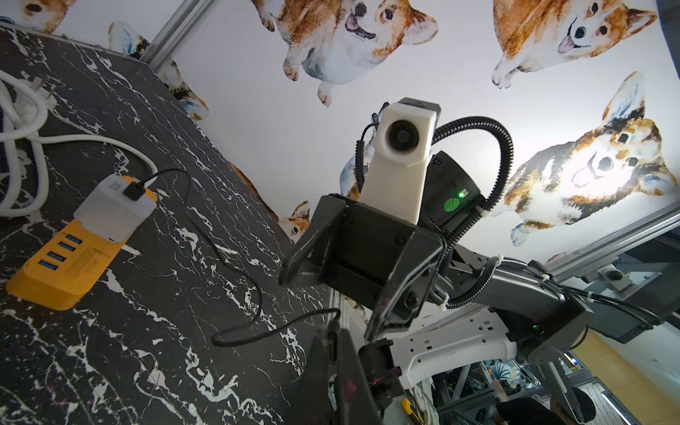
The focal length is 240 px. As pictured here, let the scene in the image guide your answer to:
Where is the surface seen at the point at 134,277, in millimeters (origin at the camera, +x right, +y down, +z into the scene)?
(-244, 81, 292)

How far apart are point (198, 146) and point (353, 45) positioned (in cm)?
42.5

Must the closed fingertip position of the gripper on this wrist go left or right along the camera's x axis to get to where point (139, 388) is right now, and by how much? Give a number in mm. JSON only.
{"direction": "left", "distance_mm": 197}

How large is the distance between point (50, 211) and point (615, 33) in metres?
1.012

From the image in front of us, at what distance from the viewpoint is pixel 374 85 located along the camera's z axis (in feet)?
1.935

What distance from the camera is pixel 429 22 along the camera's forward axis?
54.0 cm

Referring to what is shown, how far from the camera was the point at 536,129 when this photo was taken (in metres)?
0.579

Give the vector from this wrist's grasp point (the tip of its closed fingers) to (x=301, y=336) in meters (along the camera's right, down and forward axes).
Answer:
(-0.065, 0.200, 0.396)

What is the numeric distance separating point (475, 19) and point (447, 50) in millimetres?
77

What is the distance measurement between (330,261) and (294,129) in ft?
1.684

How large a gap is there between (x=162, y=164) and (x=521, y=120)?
79.0 centimetres

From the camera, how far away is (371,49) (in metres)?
0.567

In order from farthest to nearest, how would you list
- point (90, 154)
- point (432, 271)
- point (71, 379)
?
point (90, 154), point (71, 379), point (432, 271)

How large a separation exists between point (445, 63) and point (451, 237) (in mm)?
498

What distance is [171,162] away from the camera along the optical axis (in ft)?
1.467

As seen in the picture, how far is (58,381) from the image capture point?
20.2 centimetres

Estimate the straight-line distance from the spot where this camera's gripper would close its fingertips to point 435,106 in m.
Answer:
0.139

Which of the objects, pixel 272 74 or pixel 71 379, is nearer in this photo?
pixel 71 379

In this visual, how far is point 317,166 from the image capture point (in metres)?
0.657

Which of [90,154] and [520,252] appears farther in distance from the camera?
[520,252]

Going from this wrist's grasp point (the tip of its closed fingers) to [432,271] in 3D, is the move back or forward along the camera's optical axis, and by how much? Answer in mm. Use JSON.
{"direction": "forward", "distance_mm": 57}

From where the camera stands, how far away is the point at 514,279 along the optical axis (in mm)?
310

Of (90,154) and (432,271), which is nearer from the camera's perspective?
(432,271)

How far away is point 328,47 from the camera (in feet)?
1.873

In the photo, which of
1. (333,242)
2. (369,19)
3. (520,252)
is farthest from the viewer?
(520,252)

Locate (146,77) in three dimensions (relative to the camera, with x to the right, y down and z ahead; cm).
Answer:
(-41.0, -26.9, 52.4)

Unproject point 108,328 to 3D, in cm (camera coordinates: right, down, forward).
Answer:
(-23.3, 11.8, 24.7)
